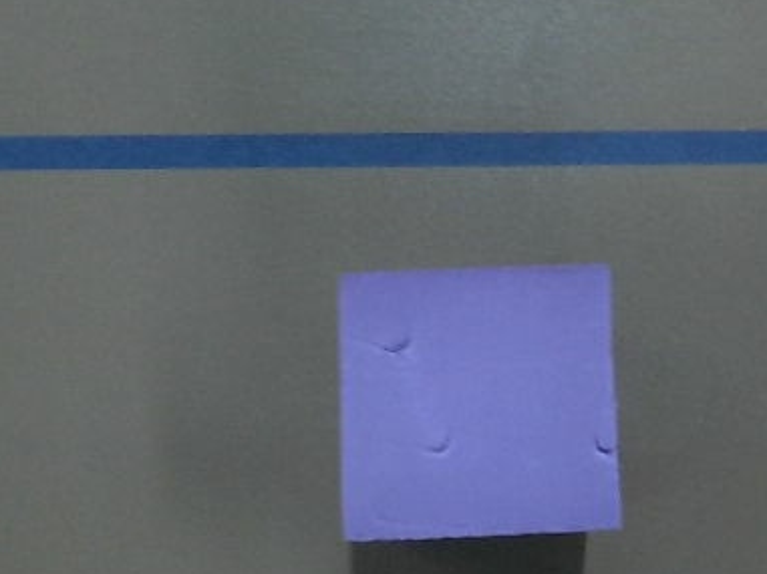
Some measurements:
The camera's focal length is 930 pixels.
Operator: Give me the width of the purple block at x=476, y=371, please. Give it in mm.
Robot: Roughly 59 millimeters
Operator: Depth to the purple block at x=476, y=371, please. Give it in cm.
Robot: Roughly 20.4 centimeters
